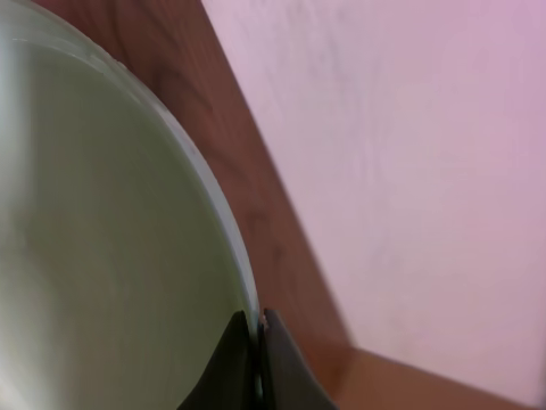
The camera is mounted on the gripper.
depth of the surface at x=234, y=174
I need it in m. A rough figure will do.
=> 0.50 m.
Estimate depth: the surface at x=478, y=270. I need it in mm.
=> 515 mm.
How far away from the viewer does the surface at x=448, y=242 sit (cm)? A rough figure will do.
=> 50 cm.
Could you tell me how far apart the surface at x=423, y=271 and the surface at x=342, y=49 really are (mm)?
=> 358 mm.
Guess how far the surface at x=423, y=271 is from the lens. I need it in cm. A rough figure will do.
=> 57 cm.
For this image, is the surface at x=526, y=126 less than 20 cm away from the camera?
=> Nope.
